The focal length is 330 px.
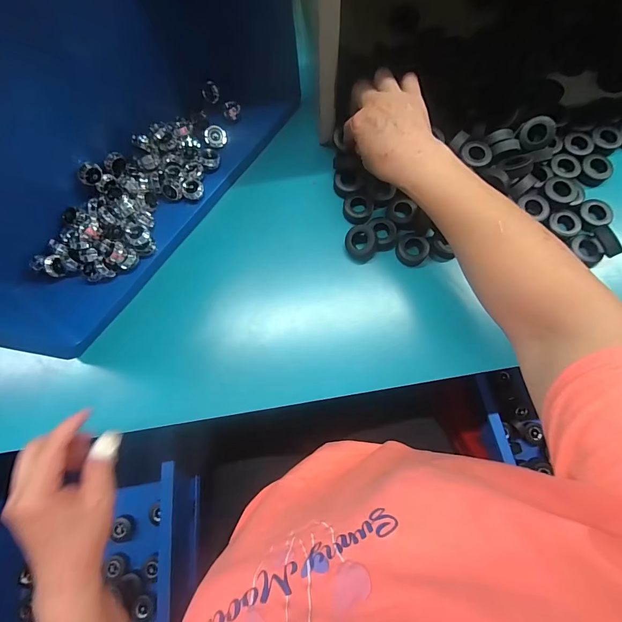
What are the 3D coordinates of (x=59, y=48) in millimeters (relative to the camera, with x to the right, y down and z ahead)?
(-239, -249, 318)

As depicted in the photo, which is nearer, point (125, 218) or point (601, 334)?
point (601, 334)

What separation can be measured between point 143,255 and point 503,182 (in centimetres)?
43.3

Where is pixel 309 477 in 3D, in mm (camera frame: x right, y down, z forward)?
(-2, 196, 394)

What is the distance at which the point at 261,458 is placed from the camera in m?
0.567

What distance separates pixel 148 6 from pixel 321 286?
366mm

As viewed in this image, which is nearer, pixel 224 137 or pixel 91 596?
pixel 91 596

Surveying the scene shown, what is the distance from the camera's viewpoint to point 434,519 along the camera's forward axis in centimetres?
22.8

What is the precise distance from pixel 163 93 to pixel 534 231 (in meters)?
0.436

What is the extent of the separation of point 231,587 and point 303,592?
0.065 metres

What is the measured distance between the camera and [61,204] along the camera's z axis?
1.275 ft

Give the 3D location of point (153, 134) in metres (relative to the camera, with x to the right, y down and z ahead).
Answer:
(-0.189, -0.212, 0.402)

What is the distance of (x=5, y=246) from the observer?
352 mm

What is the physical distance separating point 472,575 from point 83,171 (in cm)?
48.4

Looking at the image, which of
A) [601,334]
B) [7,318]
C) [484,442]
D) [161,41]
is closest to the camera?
[601,334]

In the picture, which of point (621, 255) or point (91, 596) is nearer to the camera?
point (91, 596)

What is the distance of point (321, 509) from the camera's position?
1.005 ft

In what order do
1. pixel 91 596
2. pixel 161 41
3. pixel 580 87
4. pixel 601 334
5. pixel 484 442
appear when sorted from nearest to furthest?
pixel 601 334 < pixel 91 596 < pixel 161 41 < pixel 580 87 < pixel 484 442

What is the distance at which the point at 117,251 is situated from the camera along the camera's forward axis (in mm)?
372

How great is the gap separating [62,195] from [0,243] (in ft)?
0.270

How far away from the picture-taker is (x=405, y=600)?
0.609ft

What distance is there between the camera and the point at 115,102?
381 mm

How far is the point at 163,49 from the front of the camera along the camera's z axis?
0.379m
